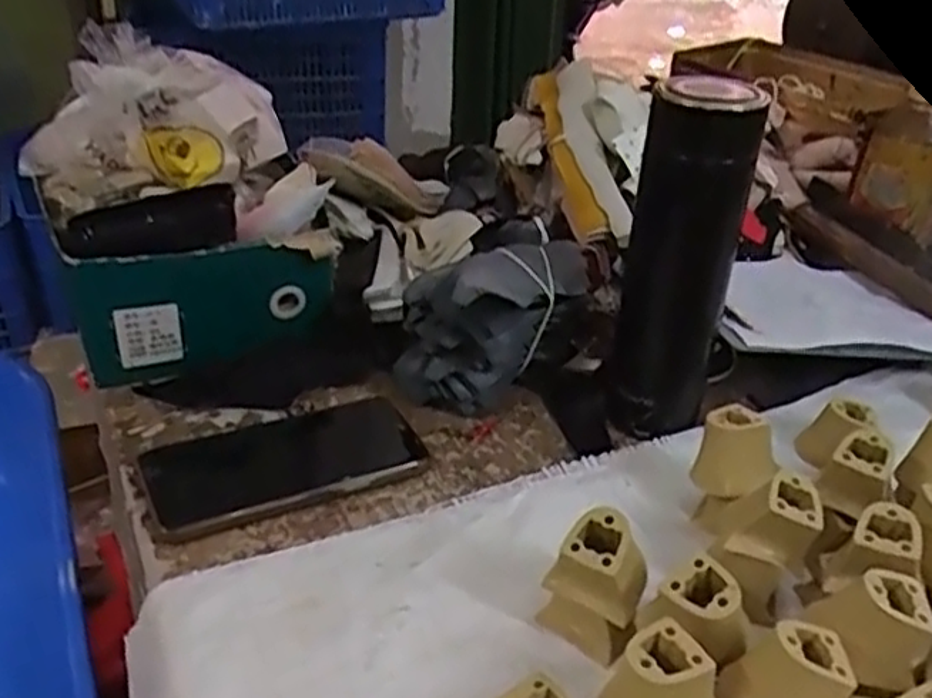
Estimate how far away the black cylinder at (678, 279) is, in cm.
52.4
